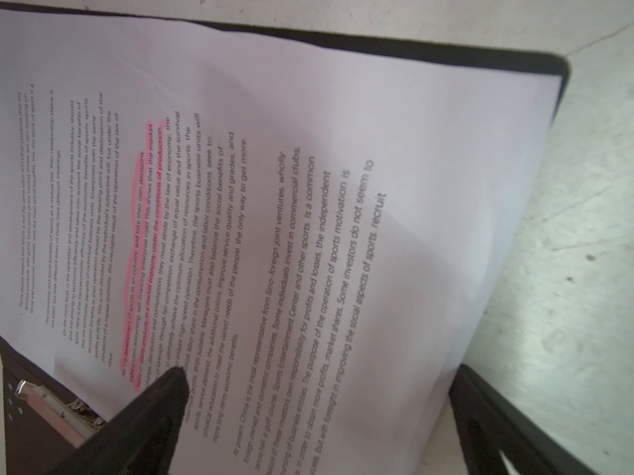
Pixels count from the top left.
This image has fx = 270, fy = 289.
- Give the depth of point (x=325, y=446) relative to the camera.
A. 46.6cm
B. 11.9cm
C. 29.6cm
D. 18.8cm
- B
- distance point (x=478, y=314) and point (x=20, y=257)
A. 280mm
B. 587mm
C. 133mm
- A
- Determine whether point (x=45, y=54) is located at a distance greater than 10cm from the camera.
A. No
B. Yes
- B
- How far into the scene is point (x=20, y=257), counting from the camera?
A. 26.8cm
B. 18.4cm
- B
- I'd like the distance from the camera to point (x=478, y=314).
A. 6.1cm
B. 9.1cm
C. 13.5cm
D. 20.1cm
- B
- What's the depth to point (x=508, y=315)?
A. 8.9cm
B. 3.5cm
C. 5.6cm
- A
